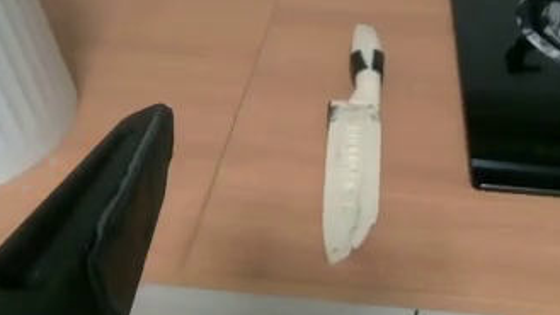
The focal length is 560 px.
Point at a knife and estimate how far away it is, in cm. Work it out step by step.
Position in the image: (351, 188)
Edge pixels: (327, 143), (380, 145)
Span in the image = √((380 - 327)² + (145 - 143)²) = 53 px
Actual span ≈ 4.0 cm
Depth = focal length × actual span / span in the image = 560 × 4.0 / 53 = 42.3 cm
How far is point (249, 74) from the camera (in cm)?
49.4
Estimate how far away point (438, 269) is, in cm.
36.5
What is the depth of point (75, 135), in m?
0.434
